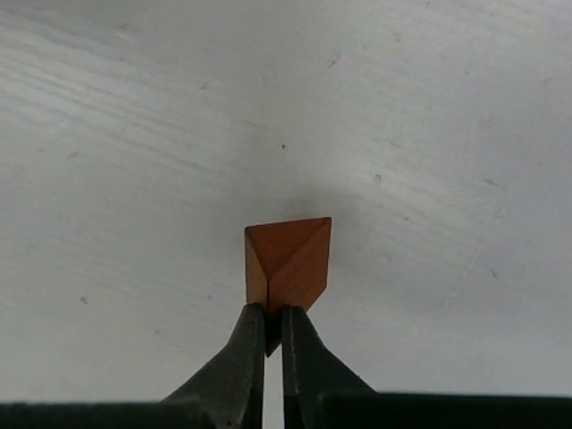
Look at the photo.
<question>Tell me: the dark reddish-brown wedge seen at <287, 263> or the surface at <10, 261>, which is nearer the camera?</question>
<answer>The dark reddish-brown wedge seen at <287, 263>.</answer>
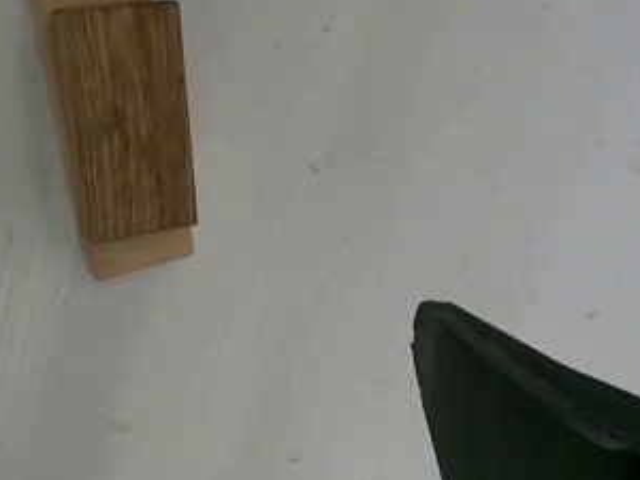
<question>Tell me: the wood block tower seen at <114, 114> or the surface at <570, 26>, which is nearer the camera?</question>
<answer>The wood block tower seen at <114, 114>.</answer>
